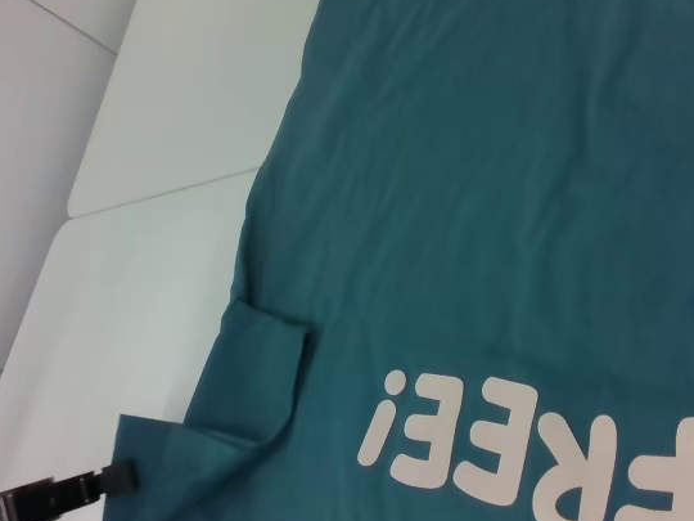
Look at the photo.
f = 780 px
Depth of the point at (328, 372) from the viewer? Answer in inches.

17.3 inches.

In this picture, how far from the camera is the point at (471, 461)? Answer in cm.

Approximately 35.0 centimetres.

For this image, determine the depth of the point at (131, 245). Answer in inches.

It's 27.1 inches away.

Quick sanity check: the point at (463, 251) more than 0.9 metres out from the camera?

no

